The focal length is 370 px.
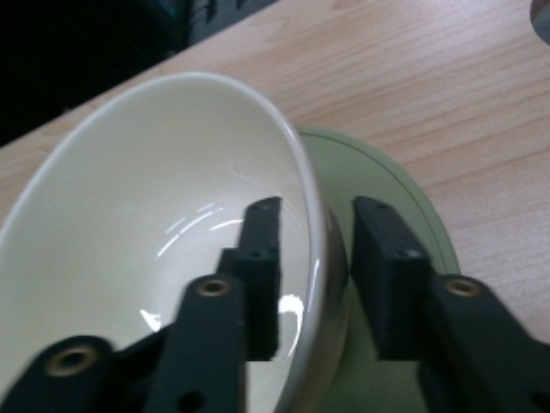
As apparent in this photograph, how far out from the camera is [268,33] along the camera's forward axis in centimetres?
20.6

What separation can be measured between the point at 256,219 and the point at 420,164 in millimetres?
79

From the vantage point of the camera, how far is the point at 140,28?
1161mm

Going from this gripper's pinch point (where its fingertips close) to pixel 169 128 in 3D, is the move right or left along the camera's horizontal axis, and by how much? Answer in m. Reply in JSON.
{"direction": "left", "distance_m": 0.044}

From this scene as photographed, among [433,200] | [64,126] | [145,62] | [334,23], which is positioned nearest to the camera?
[433,200]

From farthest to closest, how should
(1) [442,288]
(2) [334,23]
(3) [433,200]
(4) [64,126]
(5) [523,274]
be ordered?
(4) [64,126]
(2) [334,23]
(3) [433,200]
(5) [523,274]
(1) [442,288]

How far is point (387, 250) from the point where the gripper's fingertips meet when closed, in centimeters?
4.1

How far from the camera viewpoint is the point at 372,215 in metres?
0.087

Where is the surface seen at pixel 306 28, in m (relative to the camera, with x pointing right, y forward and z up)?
(0.017, 0.192, 0.092)

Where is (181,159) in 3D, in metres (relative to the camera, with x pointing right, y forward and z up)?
(-0.032, 0.130, 0.016)

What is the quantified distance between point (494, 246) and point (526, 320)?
2.3 centimetres

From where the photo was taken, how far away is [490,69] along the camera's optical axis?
0.136 meters

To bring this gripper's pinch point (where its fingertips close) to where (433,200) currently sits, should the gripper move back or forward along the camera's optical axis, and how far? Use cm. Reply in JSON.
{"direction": "forward", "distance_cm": 1.8}

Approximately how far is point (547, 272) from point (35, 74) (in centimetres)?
126.9

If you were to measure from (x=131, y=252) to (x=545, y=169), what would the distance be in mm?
149

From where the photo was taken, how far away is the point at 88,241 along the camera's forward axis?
0.135 metres

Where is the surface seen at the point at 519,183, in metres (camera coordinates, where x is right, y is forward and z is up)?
(0.079, 0.118, 0.008)

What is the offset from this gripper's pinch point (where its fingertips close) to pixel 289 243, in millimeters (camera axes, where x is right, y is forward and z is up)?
(-7, 21, -7)

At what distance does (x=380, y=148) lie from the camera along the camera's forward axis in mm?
147

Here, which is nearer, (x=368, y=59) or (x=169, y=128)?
(x=169, y=128)

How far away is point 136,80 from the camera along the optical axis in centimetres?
25.5

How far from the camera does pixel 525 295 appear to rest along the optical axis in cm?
10.7

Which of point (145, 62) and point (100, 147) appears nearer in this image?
point (100, 147)

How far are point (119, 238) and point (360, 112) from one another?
10.9cm

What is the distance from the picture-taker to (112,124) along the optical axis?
10.9 cm

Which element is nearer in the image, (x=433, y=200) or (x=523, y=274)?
(x=523, y=274)

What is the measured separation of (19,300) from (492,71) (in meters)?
0.177
